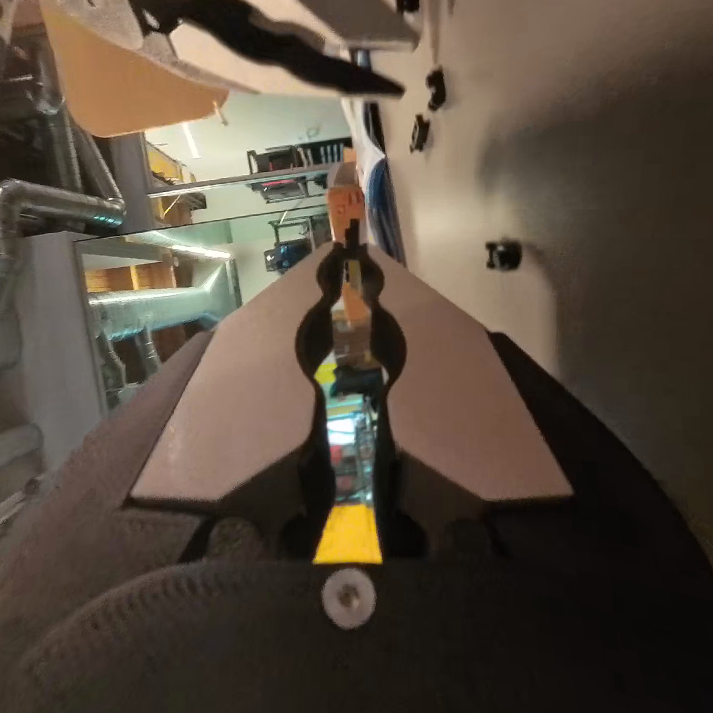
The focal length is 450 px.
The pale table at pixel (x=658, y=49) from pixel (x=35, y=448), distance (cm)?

350.0 cm

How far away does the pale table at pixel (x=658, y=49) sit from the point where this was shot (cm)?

5.7 cm

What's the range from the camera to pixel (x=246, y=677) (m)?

0.050 m

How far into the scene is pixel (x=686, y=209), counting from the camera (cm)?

6.0 cm

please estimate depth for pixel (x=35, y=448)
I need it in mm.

2868 mm

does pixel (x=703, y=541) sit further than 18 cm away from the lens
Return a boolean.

false

